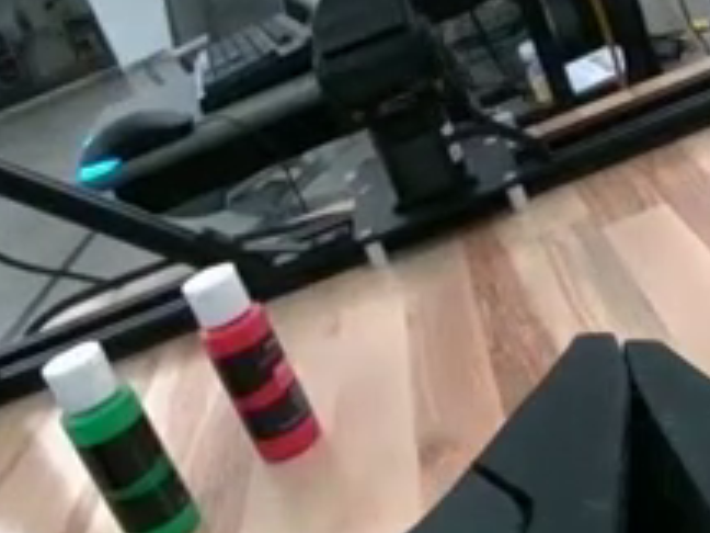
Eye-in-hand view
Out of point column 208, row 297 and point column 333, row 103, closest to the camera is point column 208, row 297.
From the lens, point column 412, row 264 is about 73.3 centimetres away.
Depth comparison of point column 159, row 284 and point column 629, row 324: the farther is point column 159, row 284.
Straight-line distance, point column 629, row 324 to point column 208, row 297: 20.8 centimetres.
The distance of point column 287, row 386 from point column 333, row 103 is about 25.2 centimetres.
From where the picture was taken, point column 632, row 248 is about 60.4 centimetres away.
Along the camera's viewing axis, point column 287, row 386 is 55.4 centimetres out.
